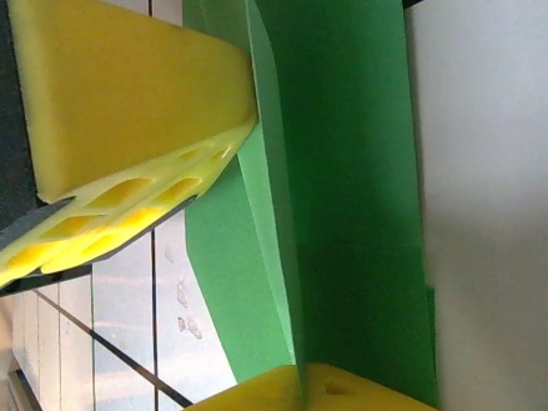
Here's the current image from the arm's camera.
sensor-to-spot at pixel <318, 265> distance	102 mm
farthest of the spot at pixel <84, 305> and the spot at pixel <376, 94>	the spot at pixel <84, 305>
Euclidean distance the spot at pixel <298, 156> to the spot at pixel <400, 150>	26 mm
